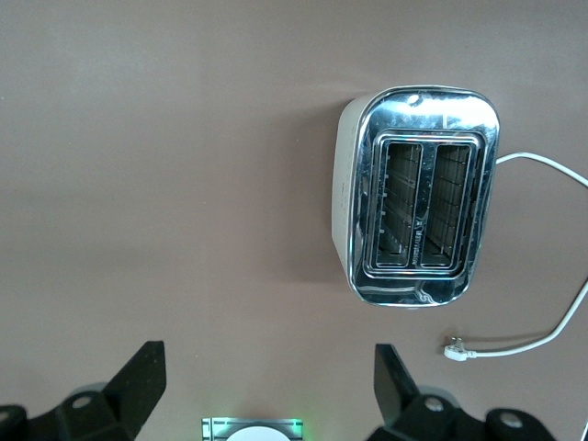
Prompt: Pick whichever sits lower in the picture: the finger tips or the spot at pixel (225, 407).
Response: The spot at pixel (225, 407) is lower in the picture.

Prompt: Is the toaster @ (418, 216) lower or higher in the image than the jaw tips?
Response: In the image, the toaster @ (418, 216) appears higher than the jaw tips.

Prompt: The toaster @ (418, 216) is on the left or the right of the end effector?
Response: Right, no doubt.

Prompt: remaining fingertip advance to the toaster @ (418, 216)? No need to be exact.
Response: About 23 cm.

